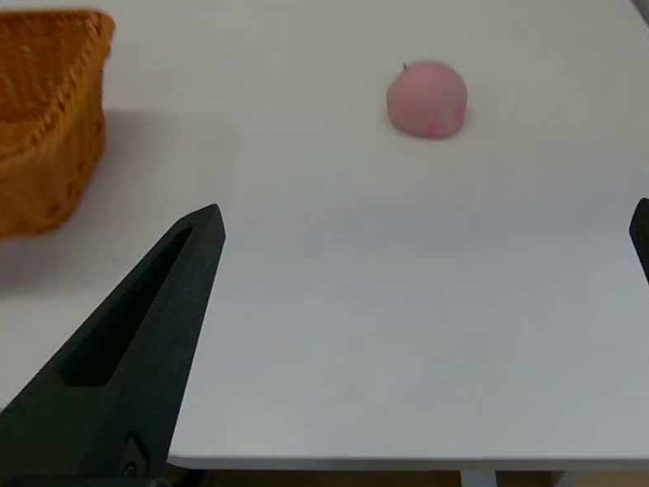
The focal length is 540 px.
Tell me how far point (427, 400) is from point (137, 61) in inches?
16.76

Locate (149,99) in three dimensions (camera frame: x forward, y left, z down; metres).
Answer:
(0.476, 0.149, -0.124)

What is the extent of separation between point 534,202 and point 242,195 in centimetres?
20.3

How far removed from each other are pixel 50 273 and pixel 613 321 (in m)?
0.338

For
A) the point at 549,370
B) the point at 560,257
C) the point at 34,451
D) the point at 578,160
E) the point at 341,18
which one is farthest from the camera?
the point at 341,18

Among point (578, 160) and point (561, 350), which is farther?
point (578, 160)

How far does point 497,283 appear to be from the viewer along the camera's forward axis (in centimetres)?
31.2

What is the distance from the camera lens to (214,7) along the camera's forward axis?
0.598 m

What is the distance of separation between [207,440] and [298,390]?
0.161ft

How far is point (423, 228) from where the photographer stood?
0.347m

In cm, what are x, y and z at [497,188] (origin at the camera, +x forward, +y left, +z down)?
(36.9, -12.3, -3.9)

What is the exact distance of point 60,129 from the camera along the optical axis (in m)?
0.340

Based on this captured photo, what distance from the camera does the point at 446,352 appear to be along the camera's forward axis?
0.283 metres

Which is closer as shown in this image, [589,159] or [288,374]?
[288,374]

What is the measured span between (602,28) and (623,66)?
0.250ft

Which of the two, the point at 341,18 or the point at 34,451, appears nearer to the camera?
the point at 34,451

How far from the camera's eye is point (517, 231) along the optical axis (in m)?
0.339

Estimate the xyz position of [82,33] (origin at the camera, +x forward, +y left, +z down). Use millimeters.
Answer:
(424, 182, -160)

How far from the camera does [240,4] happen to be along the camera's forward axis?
599mm

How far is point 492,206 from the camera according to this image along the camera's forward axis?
0.356 m

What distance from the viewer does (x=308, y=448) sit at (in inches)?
10.07

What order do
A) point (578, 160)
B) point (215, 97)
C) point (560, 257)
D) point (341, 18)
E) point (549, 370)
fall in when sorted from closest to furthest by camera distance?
1. point (549, 370)
2. point (560, 257)
3. point (578, 160)
4. point (215, 97)
5. point (341, 18)

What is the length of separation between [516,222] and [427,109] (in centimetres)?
11.6
